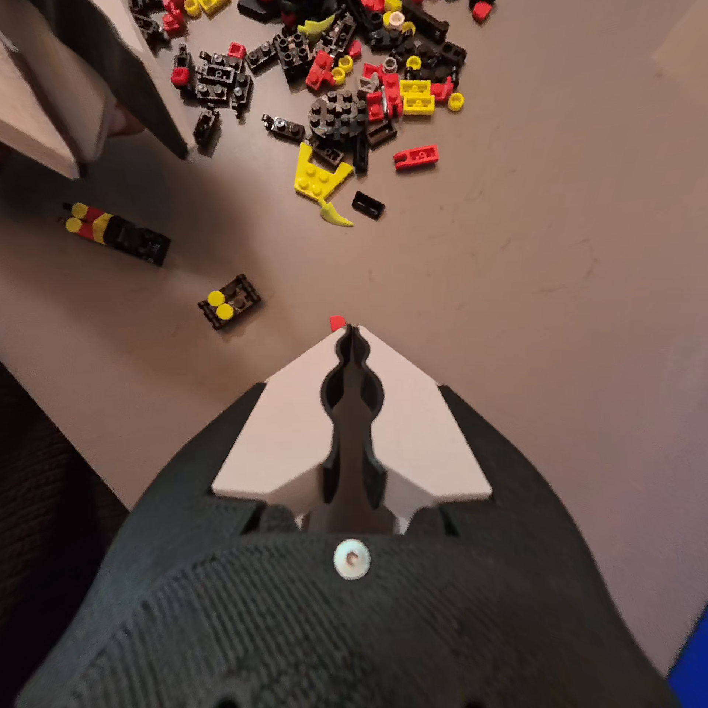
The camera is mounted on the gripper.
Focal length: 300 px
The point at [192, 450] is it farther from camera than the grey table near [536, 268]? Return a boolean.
False

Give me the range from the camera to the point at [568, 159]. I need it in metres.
0.159 metres

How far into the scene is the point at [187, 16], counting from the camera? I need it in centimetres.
16.6 centimetres

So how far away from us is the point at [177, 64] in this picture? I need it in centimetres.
16.0 centimetres

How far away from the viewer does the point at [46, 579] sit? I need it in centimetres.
13.5 centimetres

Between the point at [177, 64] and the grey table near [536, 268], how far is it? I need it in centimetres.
22.2 centimetres

